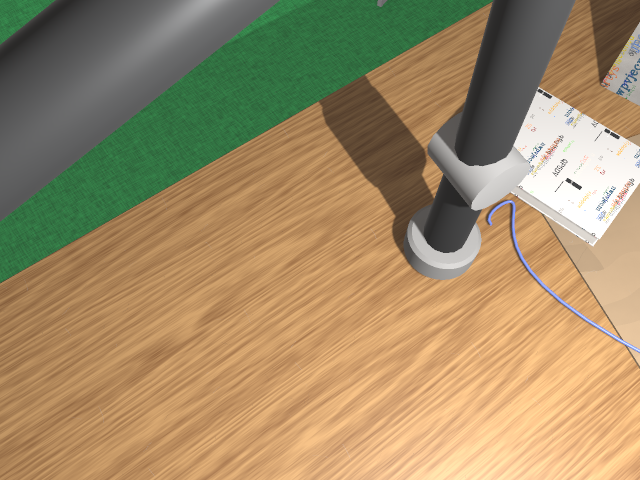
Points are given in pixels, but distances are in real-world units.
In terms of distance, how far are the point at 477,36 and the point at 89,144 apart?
2.311ft

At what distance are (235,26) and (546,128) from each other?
1.943 feet

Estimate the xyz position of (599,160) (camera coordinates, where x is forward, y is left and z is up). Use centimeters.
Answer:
(71.0, -31.6, 9.0)

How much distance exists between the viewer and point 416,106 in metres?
0.77

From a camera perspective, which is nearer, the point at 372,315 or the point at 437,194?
the point at 437,194

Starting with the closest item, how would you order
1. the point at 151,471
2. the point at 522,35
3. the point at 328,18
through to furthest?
the point at 522,35 < the point at 151,471 < the point at 328,18

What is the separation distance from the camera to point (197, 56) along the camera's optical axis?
8.55 inches

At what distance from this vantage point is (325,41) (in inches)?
75.61

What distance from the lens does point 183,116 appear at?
1.78 metres

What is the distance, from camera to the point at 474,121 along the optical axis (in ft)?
1.49

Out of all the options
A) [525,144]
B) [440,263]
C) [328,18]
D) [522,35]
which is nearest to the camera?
[522,35]

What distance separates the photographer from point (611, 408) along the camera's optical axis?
603 mm

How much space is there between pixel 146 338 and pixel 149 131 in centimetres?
123.3

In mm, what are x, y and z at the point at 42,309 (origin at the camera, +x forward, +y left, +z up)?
(634, 280, -70)

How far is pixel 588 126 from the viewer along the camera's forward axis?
2.401 feet

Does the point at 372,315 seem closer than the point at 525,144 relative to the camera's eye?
Yes

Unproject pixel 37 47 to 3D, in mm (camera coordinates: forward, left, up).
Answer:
(200, 90, 61)

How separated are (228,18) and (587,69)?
2.332 feet

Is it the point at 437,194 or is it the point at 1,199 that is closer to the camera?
the point at 1,199

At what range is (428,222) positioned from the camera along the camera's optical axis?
0.62m

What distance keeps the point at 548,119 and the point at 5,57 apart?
65.3cm

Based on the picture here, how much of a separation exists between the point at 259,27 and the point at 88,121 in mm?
1839

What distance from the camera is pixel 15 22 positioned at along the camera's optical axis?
192.3 cm
